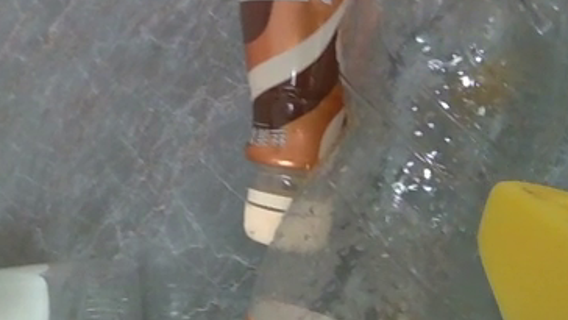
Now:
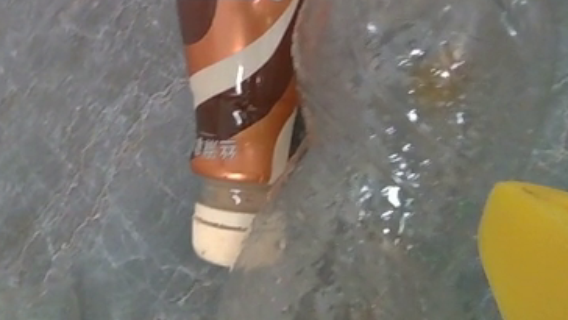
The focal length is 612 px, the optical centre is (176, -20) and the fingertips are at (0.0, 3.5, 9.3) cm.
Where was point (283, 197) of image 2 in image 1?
[324, 180]
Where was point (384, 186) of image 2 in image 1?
[415, 170]
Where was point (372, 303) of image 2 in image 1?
[398, 284]
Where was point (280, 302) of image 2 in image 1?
[312, 278]
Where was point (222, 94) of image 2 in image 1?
[276, 87]
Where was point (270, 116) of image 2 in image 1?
[319, 109]
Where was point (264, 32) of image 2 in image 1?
[314, 31]
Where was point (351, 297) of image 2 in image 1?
[379, 277]
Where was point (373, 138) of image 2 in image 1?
[405, 123]
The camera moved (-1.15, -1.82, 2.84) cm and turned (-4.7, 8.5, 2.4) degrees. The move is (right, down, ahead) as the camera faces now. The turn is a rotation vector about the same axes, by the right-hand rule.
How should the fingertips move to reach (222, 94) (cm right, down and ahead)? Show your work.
Same point in image 1: (276, 87)
Lens distortion: small
With the camera's turn undone = (276, 87) rotated by (4.7, -8.5, -2.4) degrees = (187, 32)
Disparity in y = 32 - 94 = -62 px
Pixels from centre = 32 - (-20) = 52 px
Depth = (focal length * move down - pixels from centre * move ahead) / disparity = (612 * (-1.82) - 52 * 2.84) / (-62) = (-1113.84 - 147.68) / (-62) = -1261.52 / (-62) = 20.3 cm
Right of the camera = (x - centre x) * depth / focal length = (222 - 176) * 20.3 / 612 = 1.5 cm
Down from the camera = (y - centre y) * depth / focal length = (94 - (-20)) * 20.3 / 612 = 3.8 cm
Offset = (right, down, depth) - fingertips = (1.5, 3.8, 20.3) - (0.0, 3.5, 9.3) = (1.5, 0.3, 11.0) cm
If I closed now, would that point be between the fingertips? no
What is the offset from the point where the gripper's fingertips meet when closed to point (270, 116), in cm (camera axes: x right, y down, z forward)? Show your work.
Same point in image 1: (319, 109)
Lens distortion: small
With the camera's turn undone = (319, 109) rotated by (4.7, -8.5, -2.4) degrees = (229, 51)
Disparity in y = 51 - 116 = -65 px
Pixels from centre = 51 - (-20) = 71 px
Depth = (focal length * move down - pixels from centre * move ahead) / disparity = (612 * (-1.82) - 71 * 2.84) / (-65) = (-1113.84 - 201.64) / (-65) = -1315.48 / (-65) = 20.2 cm
Right of the camera = (x - centre x) * depth / focal length = (270 - 176) * 20.2 / 612 = 3.1 cm
Down from the camera = (y - centre y) * depth / focal length = (116 - (-20)) * 20.2 / 612 = 4.5 cm
Offset = (right, down, depth) - fingertips = (3.1, 4.5, 20.2) - (0.0, 3.5, 9.3) = (3.1, 1.0, 10.9) cm
If I closed now, would that point be between the fingertips? no
